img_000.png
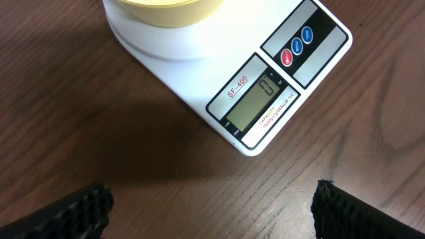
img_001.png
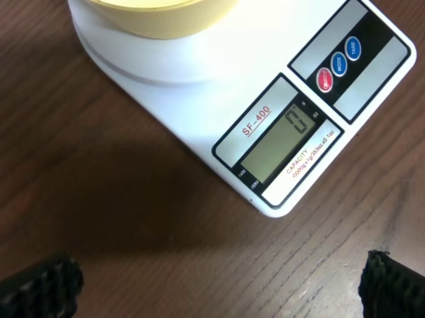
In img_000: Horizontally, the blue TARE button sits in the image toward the right.
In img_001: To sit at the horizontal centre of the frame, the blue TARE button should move left.
